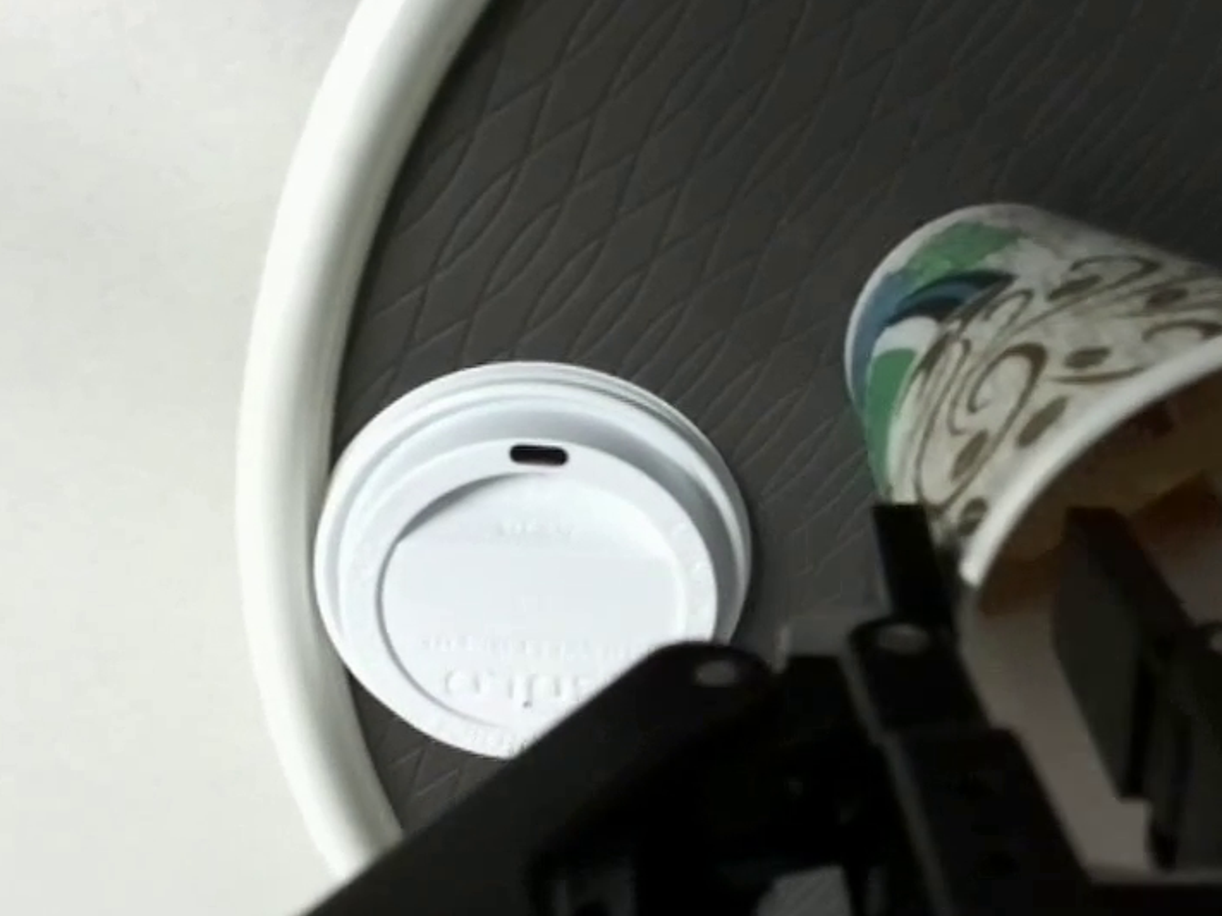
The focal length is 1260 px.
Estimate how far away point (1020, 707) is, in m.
0.186
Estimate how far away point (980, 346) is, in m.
0.185
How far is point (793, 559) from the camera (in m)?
0.284
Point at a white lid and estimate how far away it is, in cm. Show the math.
Position in the image: (531, 537)
Opposite edges: (333, 642), (704, 440)
Size in the image = sqrt((704 - 333)^2 + (642 - 440)^2) = 422 px
True size: about 8.7 cm
Distance from the camera = focal length * true size / size in the image = 1260 * 8.7 / 422 = 26.0 cm
